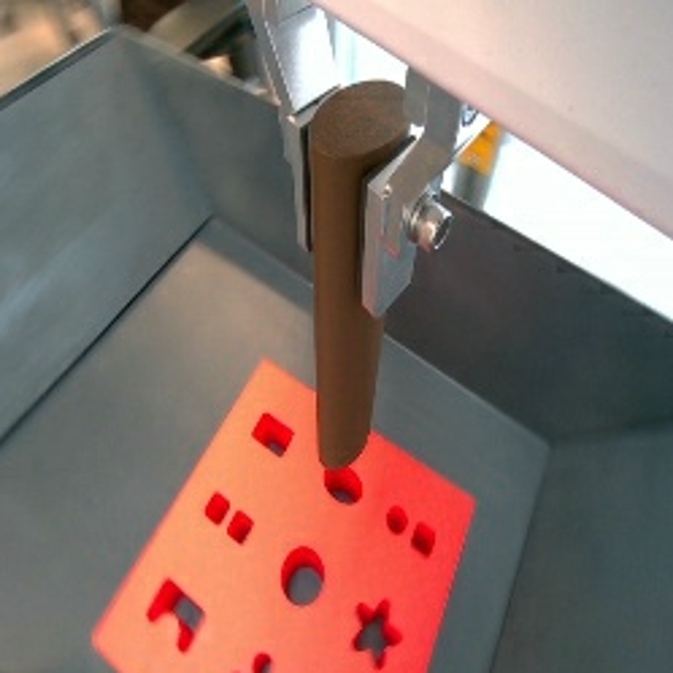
Which of the board at (158, 574) and the spot at (650, 150) is at the greater distance from the camera? The more distant is the board at (158, 574).
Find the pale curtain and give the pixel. No pale curtain in view, so I can't say.
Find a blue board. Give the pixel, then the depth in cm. I can't spot any blue board.
